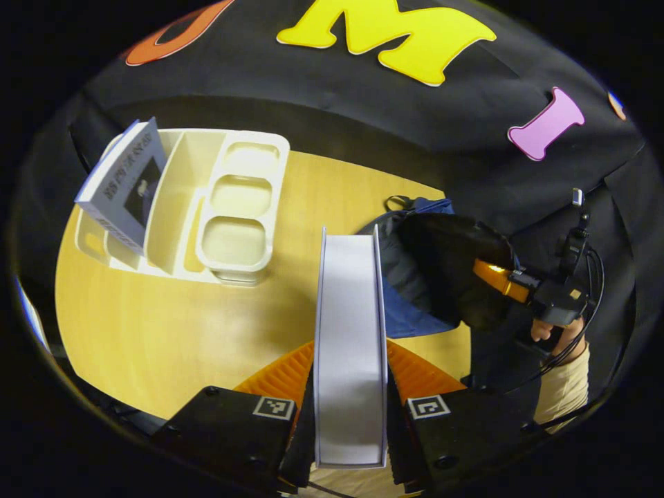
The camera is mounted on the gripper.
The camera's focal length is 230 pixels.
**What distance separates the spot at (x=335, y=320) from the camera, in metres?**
0.115 metres

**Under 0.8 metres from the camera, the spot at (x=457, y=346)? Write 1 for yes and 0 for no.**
1

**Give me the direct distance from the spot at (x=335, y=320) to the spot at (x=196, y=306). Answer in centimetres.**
35.0 centimetres

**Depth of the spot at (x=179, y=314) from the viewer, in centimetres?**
32.3 centimetres

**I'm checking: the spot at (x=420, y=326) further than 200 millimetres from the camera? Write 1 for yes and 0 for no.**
1

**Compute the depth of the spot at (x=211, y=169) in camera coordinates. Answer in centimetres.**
34.1 centimetres

